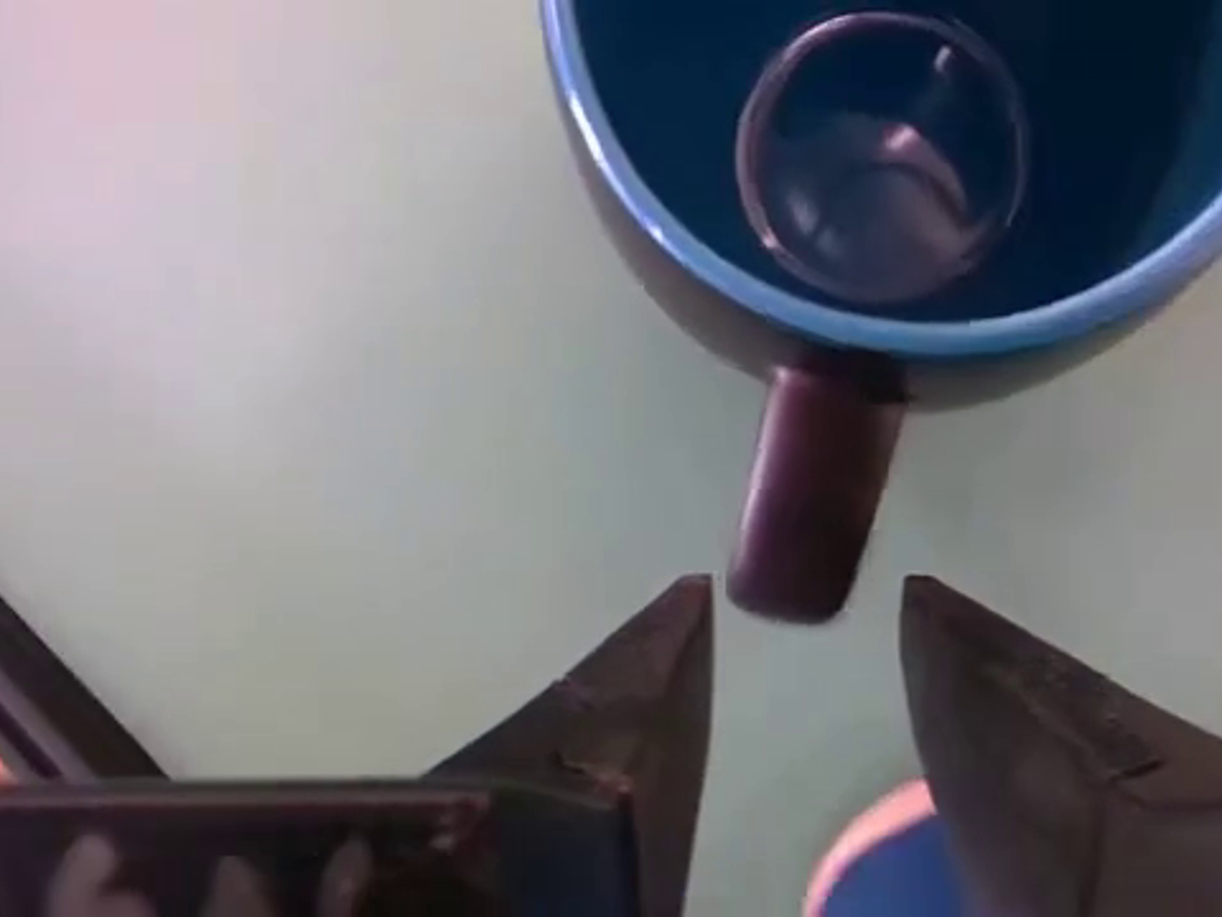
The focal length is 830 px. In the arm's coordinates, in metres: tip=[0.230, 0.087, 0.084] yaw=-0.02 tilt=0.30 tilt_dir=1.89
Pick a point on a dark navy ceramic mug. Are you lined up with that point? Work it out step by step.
Dark navy ceramic mug: at (915, 182)
Spot straight below the gripper: (815, 516)
Offset right in the image ≈ 0.022 m
Offset up in the image ≈ 0.076 m
Image right, in the arm's axes = (cos(yaw), sin(yaw)) = (cos(-0.02), sin(-0.02)) = (1.000, -0.020)
Image up, in the arm's axes = (-sin(yaw), cos(yaw)) = (0.020, 1.000)
Move = offset right × image right + offset up × image up = 0.022 × (1.000, -0.020) + 0.076 × (0.020, 1.000) = (0.024, 0.076) m
Target = tip + move = (0.230, 0.087) + (0.024, 0.076) = (0.254, 0.163) m
Length of the move = √(0.024² + 0.076²) = 0.080 m
Lined up (within 0.02 m)? 0.080 ≥ 0.02, so no
